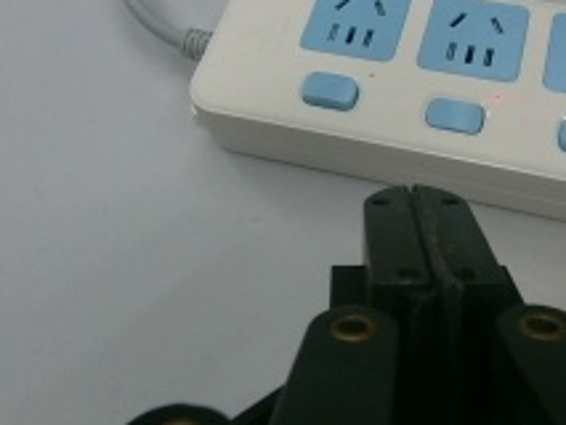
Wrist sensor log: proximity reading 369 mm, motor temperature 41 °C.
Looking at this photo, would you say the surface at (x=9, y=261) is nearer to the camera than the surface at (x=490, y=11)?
No.
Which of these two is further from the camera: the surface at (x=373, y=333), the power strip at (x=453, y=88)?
The power strip at (x=453, y=88).
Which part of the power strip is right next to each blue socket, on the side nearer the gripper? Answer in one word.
Switch
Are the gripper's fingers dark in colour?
Yes, they are.
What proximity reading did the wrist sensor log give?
369 mm
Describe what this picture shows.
A dark robot gripper with its jaws together points toward a white power strip with blue sockets and switches, lying on a pale surface.
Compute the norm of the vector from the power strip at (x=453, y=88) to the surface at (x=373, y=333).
13.0 centimeters.
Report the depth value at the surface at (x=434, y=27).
19.2 centimeters.
